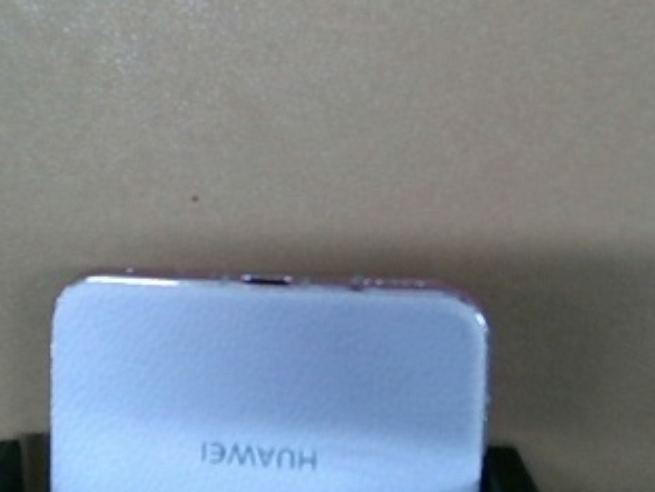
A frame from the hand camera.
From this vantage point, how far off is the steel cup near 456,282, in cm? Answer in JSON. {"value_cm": null}
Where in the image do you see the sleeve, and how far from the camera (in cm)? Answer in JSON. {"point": null, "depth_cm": null}
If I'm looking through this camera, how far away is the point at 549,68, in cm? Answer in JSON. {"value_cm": 14.8}
